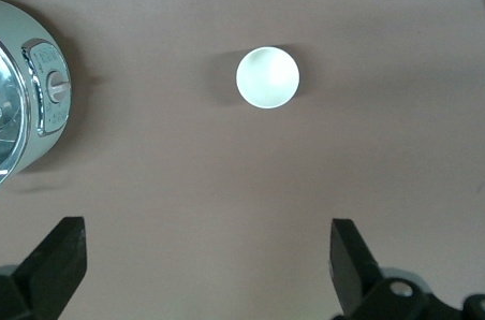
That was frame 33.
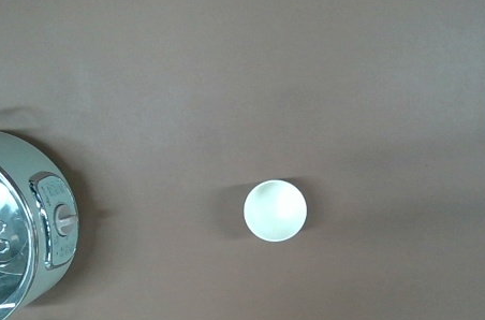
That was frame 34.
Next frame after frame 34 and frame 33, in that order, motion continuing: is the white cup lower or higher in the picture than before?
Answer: higher
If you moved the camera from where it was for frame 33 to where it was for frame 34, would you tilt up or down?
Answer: up
